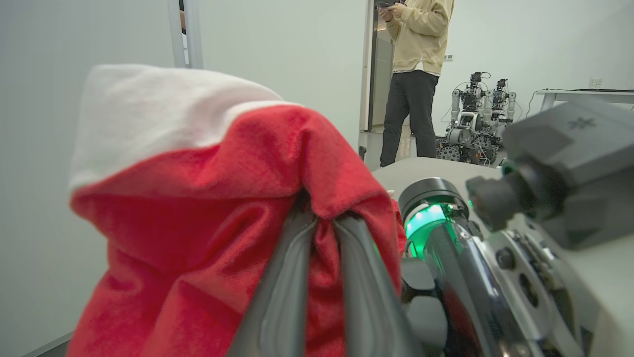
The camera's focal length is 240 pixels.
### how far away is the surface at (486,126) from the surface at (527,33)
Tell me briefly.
Estimated: 1.4 m.

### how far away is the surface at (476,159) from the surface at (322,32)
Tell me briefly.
Estimated: 2.2 m.

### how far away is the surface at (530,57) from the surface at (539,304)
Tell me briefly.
Estimated: 3.9 m.

